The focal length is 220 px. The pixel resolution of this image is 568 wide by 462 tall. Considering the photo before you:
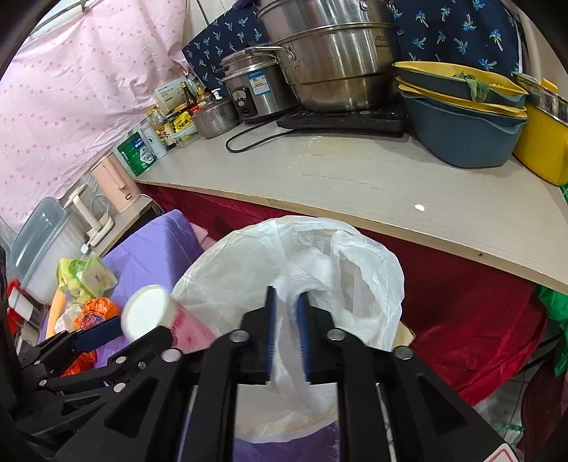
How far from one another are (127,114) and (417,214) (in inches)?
48.20

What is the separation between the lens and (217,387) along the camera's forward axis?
5.2 centimetres

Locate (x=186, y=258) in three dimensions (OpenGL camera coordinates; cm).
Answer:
(-20.3, -4.0, -42.1)

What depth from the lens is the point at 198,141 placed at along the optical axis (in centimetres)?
77.7

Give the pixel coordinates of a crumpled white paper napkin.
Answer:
(321, 263)

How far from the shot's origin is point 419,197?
22.4cm

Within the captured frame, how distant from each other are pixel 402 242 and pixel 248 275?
0.21 meters

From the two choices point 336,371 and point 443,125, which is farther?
point 443,125

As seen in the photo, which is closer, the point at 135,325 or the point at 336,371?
the point at 336,371

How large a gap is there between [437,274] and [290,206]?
21.8cm

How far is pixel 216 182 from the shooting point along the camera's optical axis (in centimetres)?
41.4

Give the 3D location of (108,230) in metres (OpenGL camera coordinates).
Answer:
(-0.686, 0.033, -0.649)

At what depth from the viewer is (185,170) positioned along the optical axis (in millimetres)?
563

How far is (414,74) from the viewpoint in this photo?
191mm

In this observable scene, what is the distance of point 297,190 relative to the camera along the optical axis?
30.3cm

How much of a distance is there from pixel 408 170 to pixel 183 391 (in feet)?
1.08

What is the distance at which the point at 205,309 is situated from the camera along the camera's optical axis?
10.97 inches
